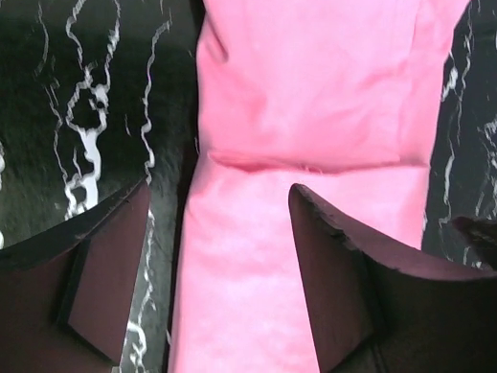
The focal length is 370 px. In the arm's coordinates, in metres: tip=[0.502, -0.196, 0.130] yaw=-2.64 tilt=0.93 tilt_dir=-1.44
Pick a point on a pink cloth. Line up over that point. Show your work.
Pink cloth: at (325, 42)
Going straight down, the gripper lands at: (145, 171)
Error right in the image ≈ 0.145 m
Error up in the image ≈ 0.102 m
Image right, in the arm's axes = (cos(yaw), sin(yaw)) = (cos(-2.64), sin(-2.64)) = (-0.877, -0.481)
Image up, in the arm's axes = (-sin(yaw), cos(yaw)) = (0.481, -0.877)
Move = error right × image right + error up × image up = 0.145 × (-0.877, -0.481) + 0.102 × (0.481, -0.877) = (-0.078, -0.159) m
Target = tip + move = (0.502, -0.196) + (-0.078, -0.159) = (0.424, -0.355) m
Length of the move = √((-0.078)² + (-0.159)²) = 0.177 m
Already lined up (within 0.02 m)? 0.177 ≥ 0.02, so no
